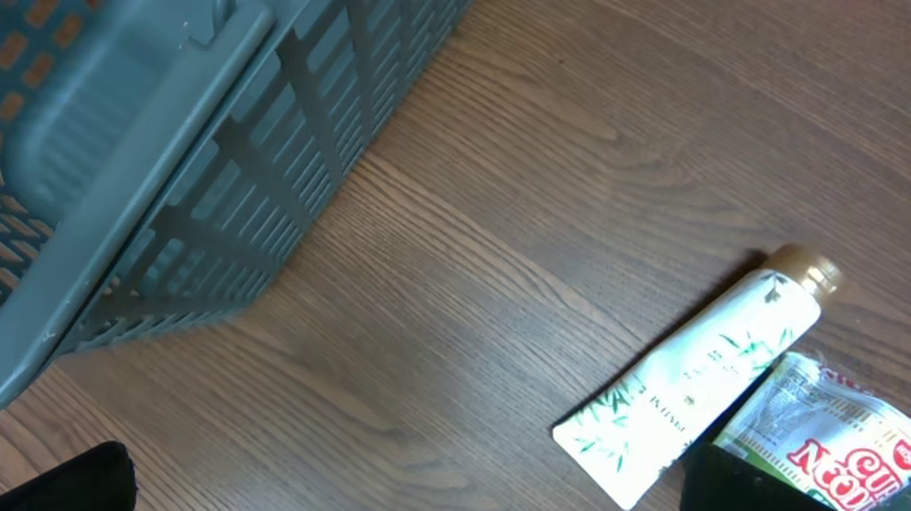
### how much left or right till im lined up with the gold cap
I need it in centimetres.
Maybe 27.2cm right.

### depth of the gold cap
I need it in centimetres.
Roughly 34.3cm.

